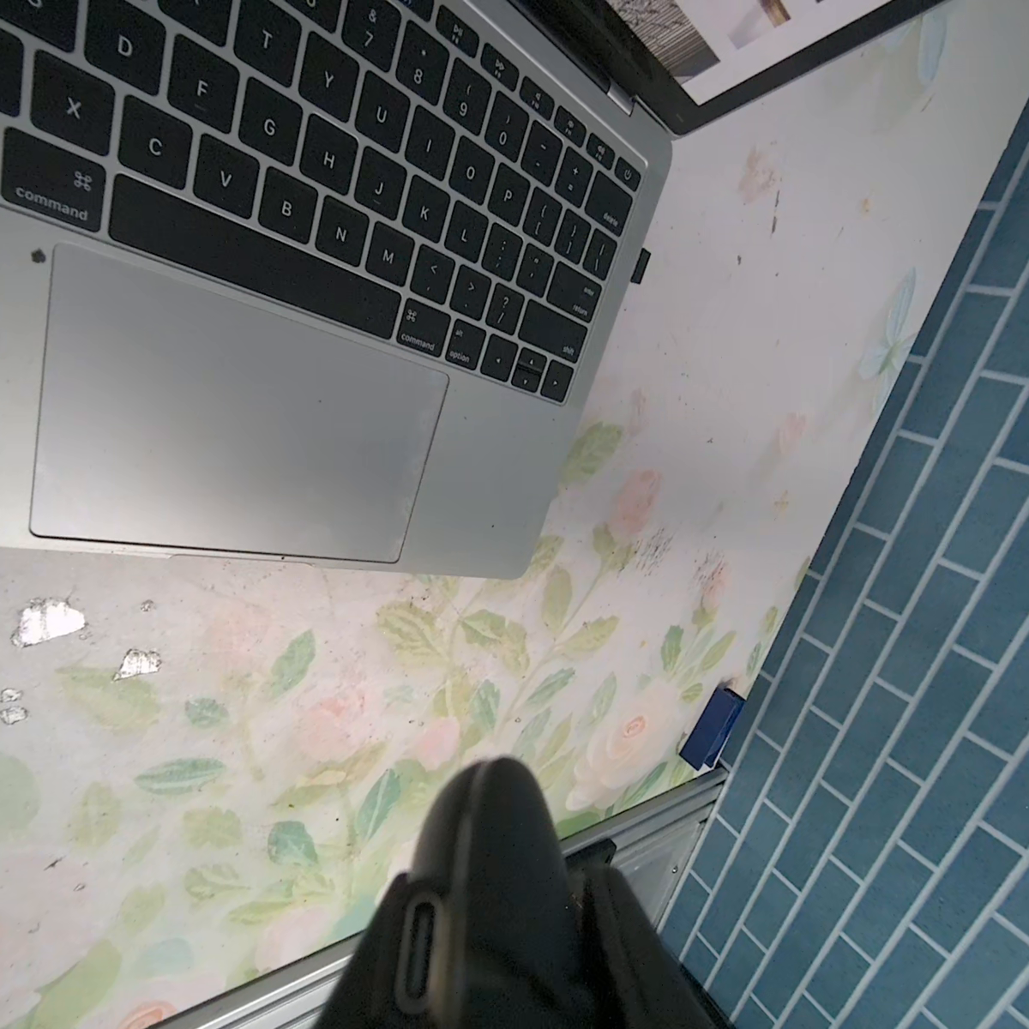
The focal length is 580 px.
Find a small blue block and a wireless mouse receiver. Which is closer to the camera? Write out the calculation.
Small blue block: at (713, 731), depth ≈ 59.5 cm
Wireless mouse receiver: at (641, 263), depth ≈ 28.9 cm
Comparison: 28.9 < 59.5
Closer: wireless mouse receiver
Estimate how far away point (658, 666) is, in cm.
49.5
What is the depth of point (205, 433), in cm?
20.5
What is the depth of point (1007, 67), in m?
0.41
